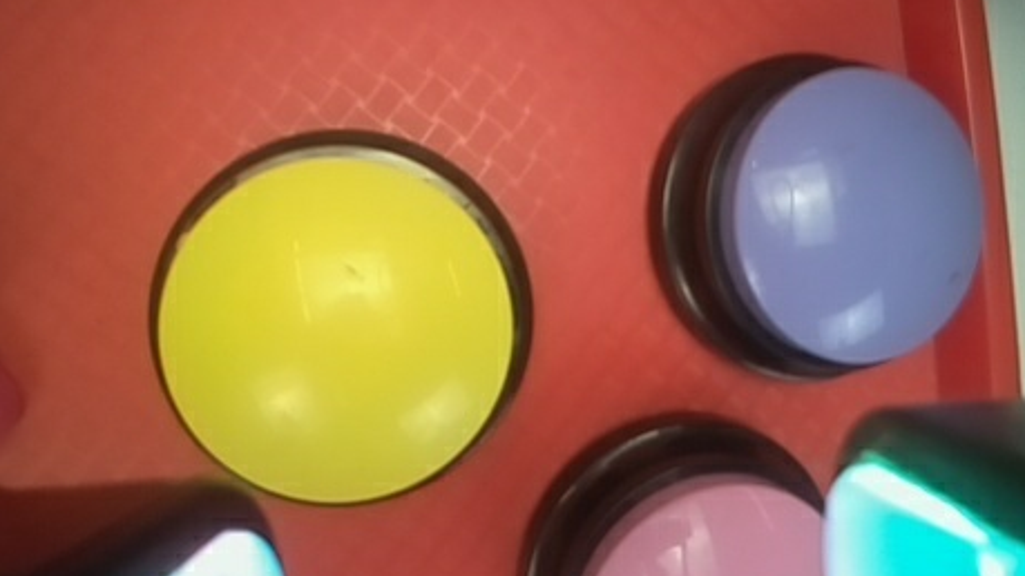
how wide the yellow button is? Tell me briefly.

0.072m or so.

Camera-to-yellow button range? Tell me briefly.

About 0.143m from the camera.

